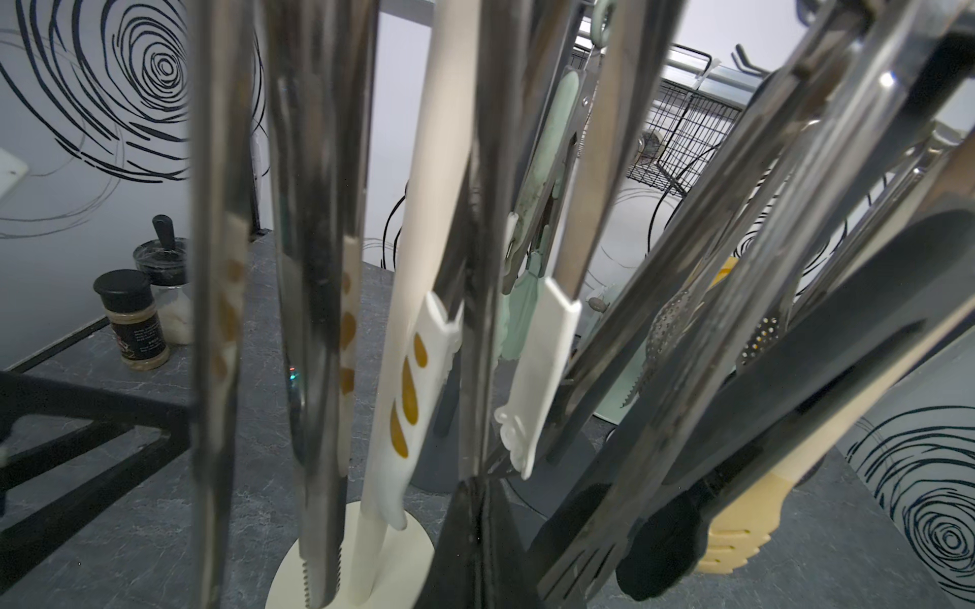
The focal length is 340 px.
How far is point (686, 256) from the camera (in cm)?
11.1
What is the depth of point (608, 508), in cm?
12.8
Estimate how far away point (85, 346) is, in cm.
39.2
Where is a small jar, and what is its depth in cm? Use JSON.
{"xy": [123, 290], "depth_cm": 33.8}
